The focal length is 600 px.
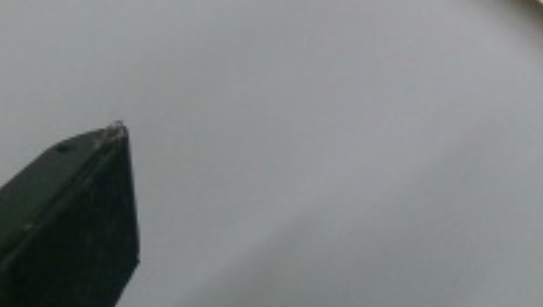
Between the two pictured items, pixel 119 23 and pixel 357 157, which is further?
pixel 119 23

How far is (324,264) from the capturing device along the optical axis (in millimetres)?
135

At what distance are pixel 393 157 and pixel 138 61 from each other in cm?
7.6

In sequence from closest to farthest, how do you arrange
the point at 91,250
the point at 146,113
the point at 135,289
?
1. the point at 91,250
2. the point at 135,289
3. the point at 146,113

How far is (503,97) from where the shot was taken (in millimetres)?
150

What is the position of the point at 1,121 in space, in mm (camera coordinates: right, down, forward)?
(-71, -9, 163)

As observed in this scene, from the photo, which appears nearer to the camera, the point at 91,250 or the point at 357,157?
the point at 91,250

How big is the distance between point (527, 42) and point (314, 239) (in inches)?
3.17

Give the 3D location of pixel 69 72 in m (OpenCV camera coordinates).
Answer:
(-0.056, -0.023, 0.169)

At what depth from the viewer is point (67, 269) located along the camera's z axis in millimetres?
76

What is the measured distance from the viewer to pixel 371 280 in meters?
0.13

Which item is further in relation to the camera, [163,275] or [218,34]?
[218,34]

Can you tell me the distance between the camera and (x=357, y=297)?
131mm

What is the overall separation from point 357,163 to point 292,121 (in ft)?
0.07

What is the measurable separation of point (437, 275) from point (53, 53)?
0.395 feet

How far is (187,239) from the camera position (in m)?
0.14

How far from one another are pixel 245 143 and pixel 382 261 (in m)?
0.04

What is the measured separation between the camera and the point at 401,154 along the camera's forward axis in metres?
0.14

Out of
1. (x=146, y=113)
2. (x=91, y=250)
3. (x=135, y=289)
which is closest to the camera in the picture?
(x=91, y=250)

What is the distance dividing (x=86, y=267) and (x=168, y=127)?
7.8 cm

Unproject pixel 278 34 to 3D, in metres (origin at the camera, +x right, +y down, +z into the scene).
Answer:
(0.002, -0.034, 0.167)

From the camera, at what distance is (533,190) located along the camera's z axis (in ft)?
0.45

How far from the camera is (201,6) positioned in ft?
0.57
